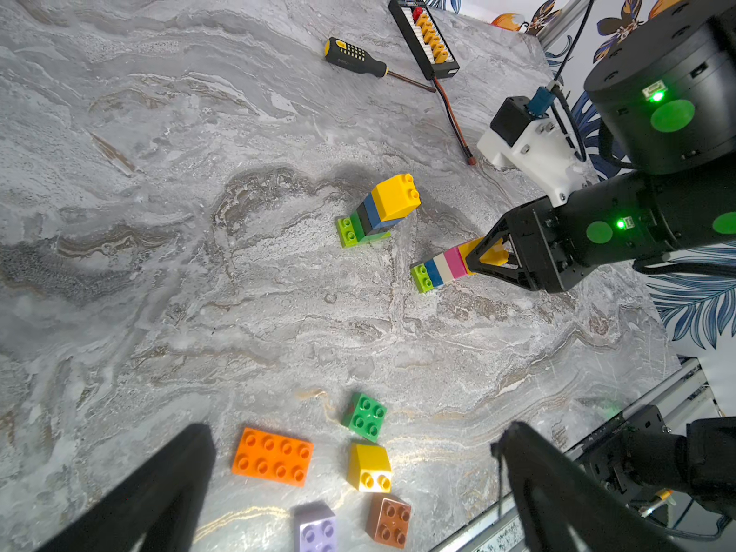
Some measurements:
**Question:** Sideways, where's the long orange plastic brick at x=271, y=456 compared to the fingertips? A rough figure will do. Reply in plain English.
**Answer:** About 7 cm to the left, I think.

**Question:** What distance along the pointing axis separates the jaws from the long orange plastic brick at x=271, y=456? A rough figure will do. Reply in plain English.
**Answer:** About 11 cm along the axis.

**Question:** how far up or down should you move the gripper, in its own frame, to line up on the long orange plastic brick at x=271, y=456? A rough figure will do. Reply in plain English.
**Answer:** Go 17 cm down.

